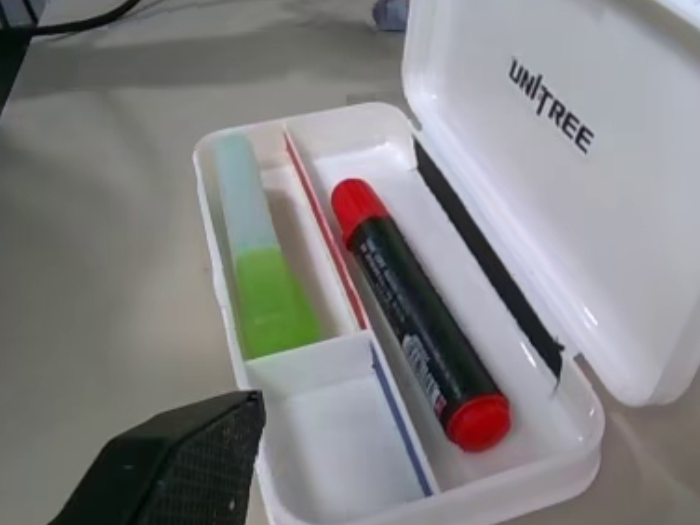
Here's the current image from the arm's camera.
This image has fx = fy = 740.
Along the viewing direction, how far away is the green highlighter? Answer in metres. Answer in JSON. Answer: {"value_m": 0.206}
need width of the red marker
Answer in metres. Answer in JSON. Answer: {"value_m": 0.015}
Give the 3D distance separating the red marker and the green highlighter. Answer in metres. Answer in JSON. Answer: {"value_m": 0.053}
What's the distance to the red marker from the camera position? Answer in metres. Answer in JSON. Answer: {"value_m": 0.191}
